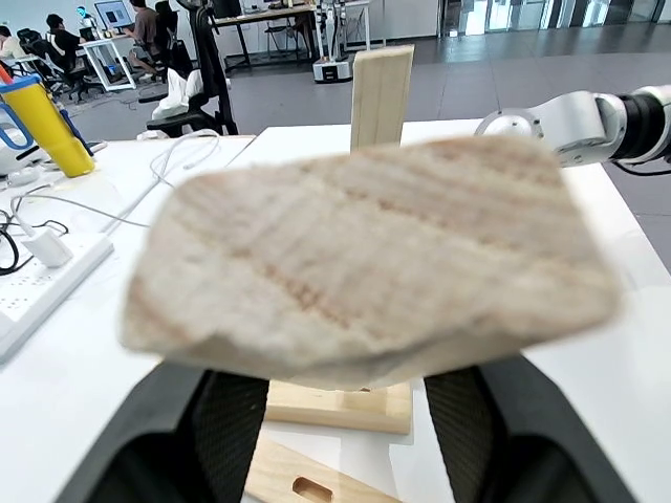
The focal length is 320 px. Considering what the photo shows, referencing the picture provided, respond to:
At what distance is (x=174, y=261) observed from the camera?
49mm

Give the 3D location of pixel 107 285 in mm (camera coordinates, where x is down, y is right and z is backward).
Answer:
(14, -323, -439)

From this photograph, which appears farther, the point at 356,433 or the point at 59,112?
the point at 59,112

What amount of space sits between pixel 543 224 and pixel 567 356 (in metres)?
0.303

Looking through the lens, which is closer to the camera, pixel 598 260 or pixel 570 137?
pixel 598 260

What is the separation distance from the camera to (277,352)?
0.155ft

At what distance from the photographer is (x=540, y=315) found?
0.044 m

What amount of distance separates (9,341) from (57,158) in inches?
22.00

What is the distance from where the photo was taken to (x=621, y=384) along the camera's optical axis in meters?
0.261

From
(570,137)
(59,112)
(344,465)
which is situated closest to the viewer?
(344,465)

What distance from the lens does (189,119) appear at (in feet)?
4.615

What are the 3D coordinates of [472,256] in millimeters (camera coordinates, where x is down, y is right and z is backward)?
(-3, 18, -45)

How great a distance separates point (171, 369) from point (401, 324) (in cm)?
4.5

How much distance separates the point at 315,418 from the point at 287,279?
236 mm

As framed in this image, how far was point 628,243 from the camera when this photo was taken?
0.375m

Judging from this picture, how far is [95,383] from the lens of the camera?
0.326 m

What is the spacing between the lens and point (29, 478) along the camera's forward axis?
0.866 feet

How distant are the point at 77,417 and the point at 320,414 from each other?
0.794 feet

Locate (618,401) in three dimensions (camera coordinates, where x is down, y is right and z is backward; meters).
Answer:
(0.100, 0.218, -0.251)

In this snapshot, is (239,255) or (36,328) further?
(36,328)

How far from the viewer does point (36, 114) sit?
65.3cm

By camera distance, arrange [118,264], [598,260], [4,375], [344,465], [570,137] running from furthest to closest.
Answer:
[118,264], [4,375], [570,137], [344,465], [598,260]

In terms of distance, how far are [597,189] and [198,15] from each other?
160.5 cm
